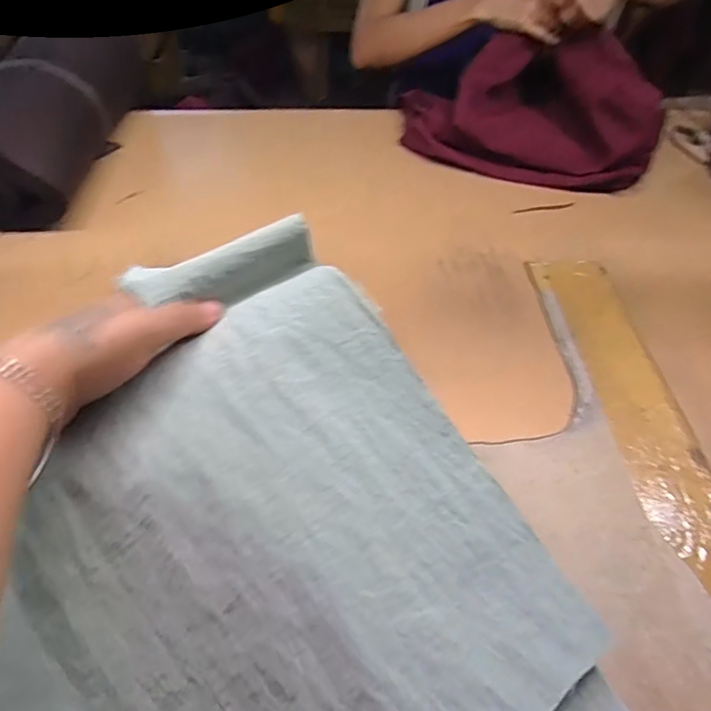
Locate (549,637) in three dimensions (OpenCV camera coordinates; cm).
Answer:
(7.7, 11.2, 20.3)

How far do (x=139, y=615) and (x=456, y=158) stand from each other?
70.8 centimetres

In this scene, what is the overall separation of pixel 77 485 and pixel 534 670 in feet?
0.704

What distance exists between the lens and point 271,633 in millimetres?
202

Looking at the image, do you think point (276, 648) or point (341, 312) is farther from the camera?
point (341, 312)

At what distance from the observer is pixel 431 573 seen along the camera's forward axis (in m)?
0.211

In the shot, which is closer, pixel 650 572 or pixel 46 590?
pixel 46 590

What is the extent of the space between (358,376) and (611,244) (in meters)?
0.689

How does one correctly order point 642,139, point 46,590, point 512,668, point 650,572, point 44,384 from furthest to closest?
point 642,139, point 650,572, point 46,590, point 44,384, point 512,668

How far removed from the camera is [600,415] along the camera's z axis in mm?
468

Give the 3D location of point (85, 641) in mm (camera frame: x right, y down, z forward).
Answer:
(-121, 128, 229)

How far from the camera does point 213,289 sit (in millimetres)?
290

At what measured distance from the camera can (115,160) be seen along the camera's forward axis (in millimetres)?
731

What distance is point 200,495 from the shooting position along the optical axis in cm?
22.6

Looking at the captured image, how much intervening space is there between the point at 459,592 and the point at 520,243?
0.519m

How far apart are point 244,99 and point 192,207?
511mm

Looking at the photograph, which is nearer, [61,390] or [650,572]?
[61,390]

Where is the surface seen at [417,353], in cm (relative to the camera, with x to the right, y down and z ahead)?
(6.4, -0.2, 52.6)

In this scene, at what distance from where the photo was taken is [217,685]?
0.687 feet

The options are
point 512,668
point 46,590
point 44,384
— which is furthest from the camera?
point 46,590

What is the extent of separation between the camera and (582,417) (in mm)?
463

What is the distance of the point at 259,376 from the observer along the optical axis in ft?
0.819

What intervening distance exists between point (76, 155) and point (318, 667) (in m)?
0.670
